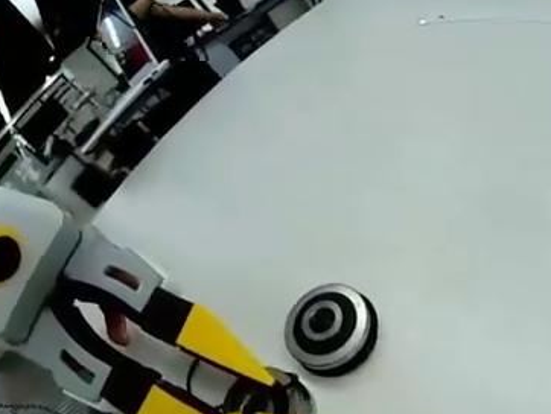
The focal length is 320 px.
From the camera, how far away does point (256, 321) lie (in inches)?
7.13

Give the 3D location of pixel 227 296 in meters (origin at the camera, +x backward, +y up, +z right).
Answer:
(-0.207, -0.059, -0.032)

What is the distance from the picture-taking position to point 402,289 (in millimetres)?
149

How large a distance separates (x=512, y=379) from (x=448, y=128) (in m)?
0.174

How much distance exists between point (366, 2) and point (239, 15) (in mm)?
1443

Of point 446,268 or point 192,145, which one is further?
point 192,145

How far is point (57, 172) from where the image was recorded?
234.5 cm

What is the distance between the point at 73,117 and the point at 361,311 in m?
3.221

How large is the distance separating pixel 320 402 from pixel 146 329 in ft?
0.290

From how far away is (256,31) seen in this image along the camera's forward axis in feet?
5.853

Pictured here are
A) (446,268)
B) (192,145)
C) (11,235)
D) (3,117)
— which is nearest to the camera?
(11,235)

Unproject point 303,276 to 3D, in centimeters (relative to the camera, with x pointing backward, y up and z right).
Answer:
(-18.7, -4.1, 1.7)

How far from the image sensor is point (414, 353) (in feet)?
0.407

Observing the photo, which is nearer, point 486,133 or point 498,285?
point 498,285

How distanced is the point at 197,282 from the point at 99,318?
13.6 cm

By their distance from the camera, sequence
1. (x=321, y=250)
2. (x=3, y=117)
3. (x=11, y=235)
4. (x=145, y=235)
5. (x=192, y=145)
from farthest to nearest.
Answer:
(x=3, y=117), (x=192, y=145), (x=145, y=235), (x=321, y=250), (x=11, y=235)

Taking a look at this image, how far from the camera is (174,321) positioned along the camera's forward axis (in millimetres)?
130

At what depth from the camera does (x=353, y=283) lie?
16.7 cm

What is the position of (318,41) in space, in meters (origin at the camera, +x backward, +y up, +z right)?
(-0.502, 0.287, 0.078)

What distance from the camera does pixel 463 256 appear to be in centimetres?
14.3

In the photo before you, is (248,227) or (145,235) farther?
(145,235)

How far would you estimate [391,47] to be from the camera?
1.150 feet

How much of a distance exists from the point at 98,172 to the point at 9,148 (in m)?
1.718
